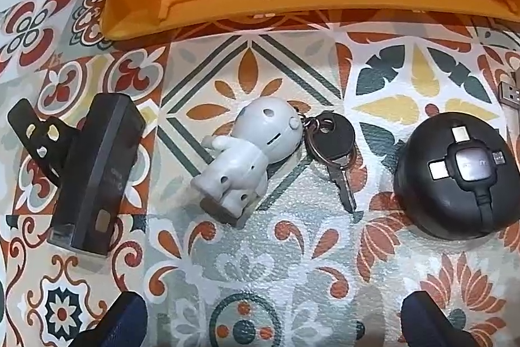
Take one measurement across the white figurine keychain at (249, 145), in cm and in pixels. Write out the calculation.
Real size ≈ 4.8 cm
Edges: (210, 198), (284, 100)
Size in pixels = √((284 - 210)² + (198 - 100)²) = 123 px
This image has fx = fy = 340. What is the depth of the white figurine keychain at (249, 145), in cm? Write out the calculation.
Depth = focal length · real size / size in pixels = 340 · 4.8 / 123 = 13.3 cm
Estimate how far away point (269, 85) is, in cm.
16.3
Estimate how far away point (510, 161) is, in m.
0.120
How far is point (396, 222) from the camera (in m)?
0.142
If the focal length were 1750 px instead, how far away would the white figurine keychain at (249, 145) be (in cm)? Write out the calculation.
Depth = focal length · real size / size in pixels = 1750 · 4.8 / 123 = 68.3 cm
